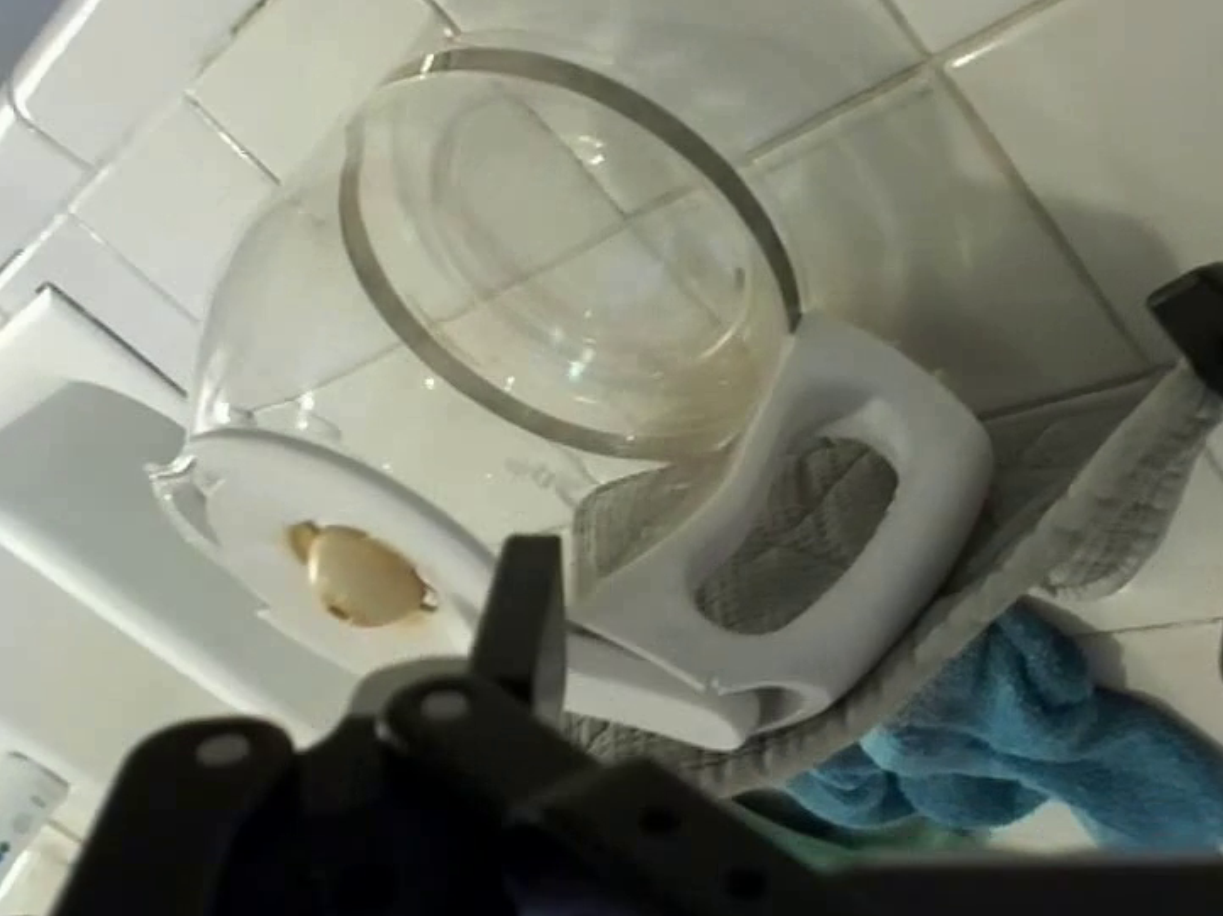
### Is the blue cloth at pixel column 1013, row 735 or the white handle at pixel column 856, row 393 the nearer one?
The white handle is the nearer one.

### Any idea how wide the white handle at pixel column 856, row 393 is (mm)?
About 49 mm, judging by the image.

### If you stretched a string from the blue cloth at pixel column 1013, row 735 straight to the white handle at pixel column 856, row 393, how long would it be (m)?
I get 0.213 m.

